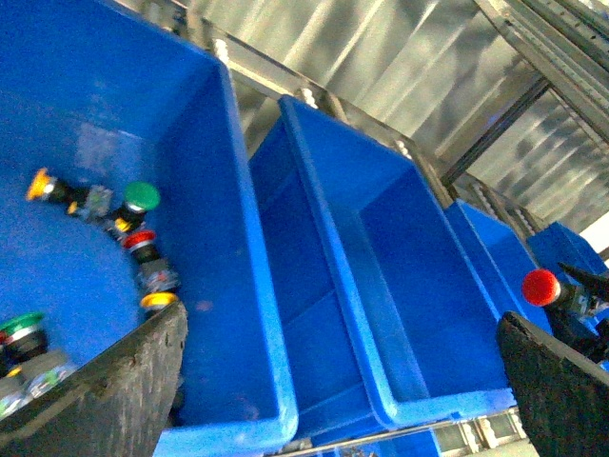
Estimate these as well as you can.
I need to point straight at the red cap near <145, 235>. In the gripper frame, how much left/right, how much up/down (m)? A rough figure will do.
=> Left by 0.19 meters, down by 0.15 meters.
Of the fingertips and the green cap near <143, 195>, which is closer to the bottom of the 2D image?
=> The fingertips.
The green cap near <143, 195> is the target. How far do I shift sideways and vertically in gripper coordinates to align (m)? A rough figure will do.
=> Left by 0.19 meters, down by 0.11 meters.
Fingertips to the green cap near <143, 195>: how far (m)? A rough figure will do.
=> 0.38 meters.
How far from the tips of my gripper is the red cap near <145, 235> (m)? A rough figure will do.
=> 0.38 meters.
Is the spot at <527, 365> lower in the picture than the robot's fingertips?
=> Yes.
